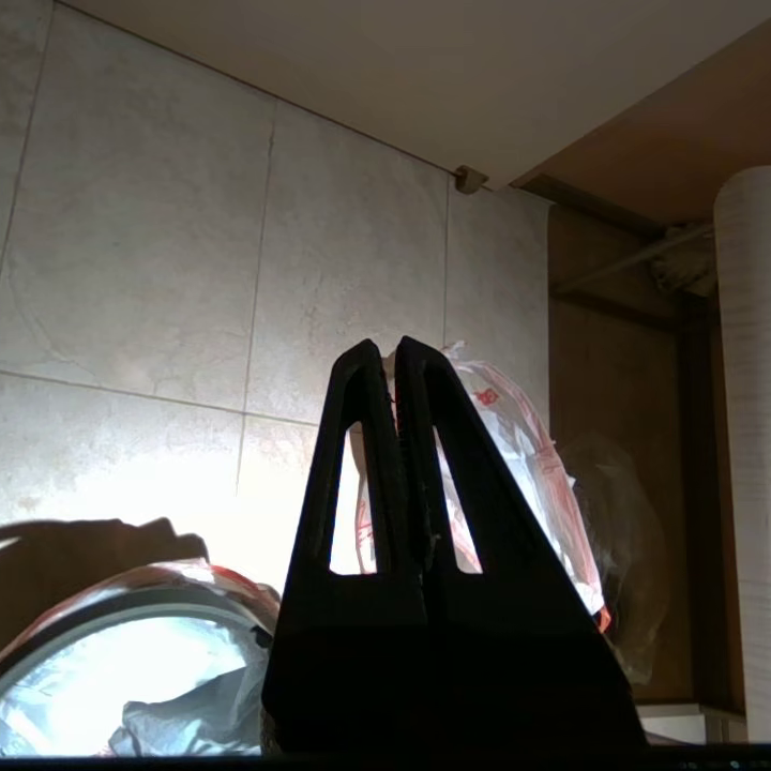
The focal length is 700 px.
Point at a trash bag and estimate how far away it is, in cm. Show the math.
Position in the image: (619, 517)
Edges: (599, 436), (653, 663)
Apparent size = sqrt((653 - 599)**2 + (663 - 436)**2) = 233 px
True size ~ 35.6 cm
Depth = focal length * true size / apparent size = 700 * 35.6 / 233 = 107.0 cm
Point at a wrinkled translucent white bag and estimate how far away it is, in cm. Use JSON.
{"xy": [504, 408], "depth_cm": 83.8}
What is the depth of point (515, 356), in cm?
113.5
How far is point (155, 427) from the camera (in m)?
0.841
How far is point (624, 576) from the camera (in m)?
1.023
